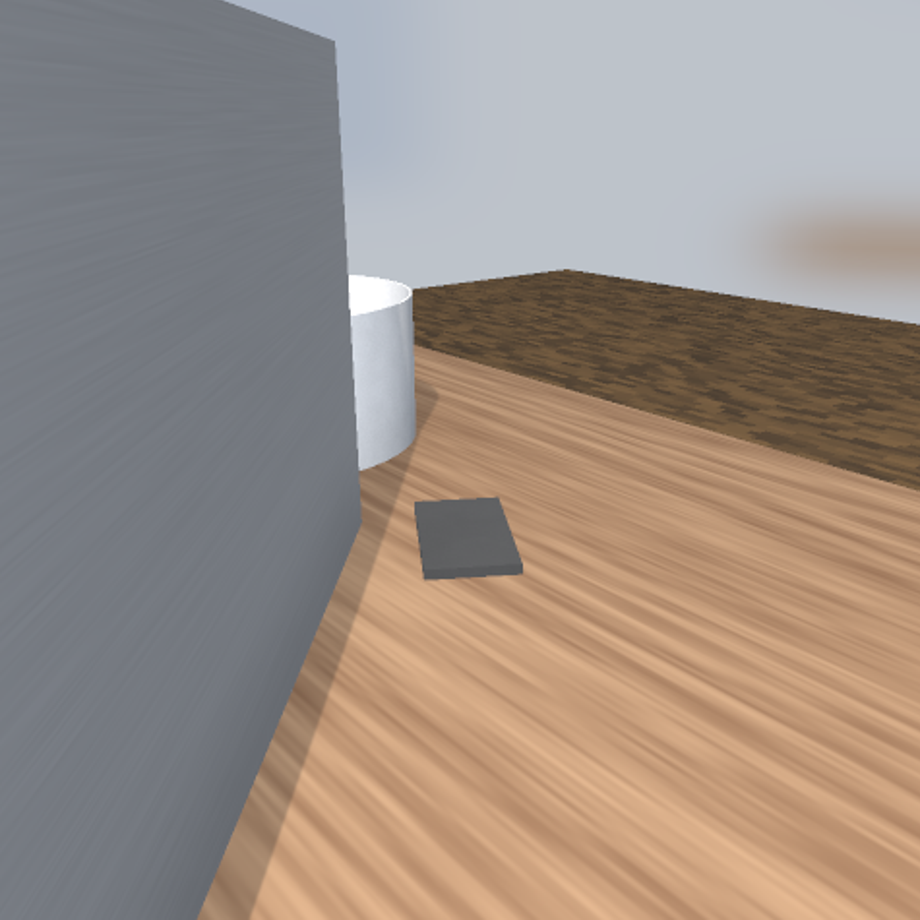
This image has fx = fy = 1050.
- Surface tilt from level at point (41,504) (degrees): 90
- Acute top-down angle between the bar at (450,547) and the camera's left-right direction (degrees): 85
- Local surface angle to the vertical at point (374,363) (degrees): 0
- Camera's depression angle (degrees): 18
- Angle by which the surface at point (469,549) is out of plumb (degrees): 90
